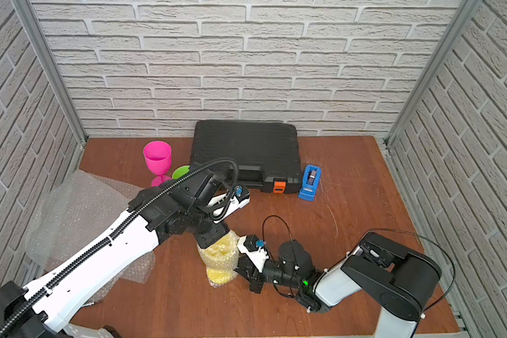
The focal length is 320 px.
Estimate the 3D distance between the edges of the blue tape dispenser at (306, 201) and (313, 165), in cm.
12.4
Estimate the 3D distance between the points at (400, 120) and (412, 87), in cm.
12.7
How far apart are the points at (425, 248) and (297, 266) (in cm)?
52.4
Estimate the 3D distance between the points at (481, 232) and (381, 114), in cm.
51.0
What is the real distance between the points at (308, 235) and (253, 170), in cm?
26.0
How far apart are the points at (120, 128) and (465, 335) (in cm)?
123.9
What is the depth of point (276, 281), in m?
0.780
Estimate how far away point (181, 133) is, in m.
1.247
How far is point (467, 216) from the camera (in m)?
0.881
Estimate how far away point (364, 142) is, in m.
1.232
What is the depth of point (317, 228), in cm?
99.8
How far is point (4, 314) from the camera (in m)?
0.402
